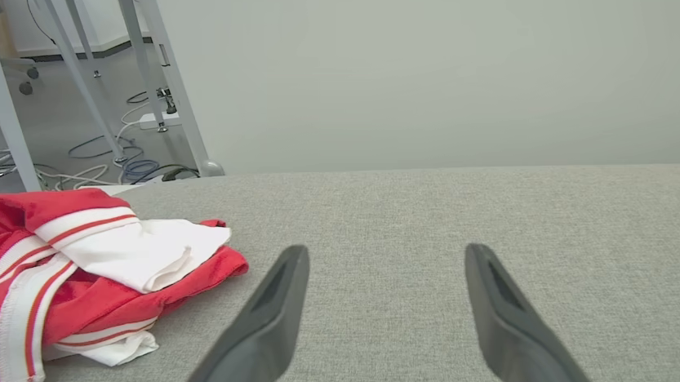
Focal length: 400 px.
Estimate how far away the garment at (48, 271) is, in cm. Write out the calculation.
Physical size ≈ 12.5 cm
Endpoints: (7, 194), (96, 359)
Size in pixels = √((96 − 7)² + (359 − 194)²) = 187 px
Depth = focal length × physical size ÷ size in pixels = 400 × 12.5 ÷ 187 = 26.7 cm
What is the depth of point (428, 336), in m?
0.26
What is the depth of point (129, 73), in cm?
236.3
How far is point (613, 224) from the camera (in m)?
0.34
